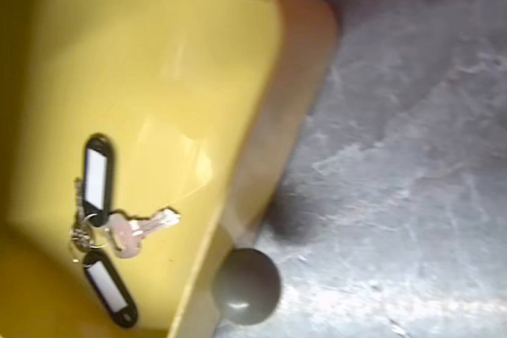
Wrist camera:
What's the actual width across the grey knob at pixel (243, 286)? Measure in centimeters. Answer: 2.7 centimeters
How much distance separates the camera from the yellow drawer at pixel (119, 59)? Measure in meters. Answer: 0.200 meters
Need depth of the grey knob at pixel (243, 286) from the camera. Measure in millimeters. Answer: 154 millimeters
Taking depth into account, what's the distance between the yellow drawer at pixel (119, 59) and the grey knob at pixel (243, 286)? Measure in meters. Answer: 0.120 meters
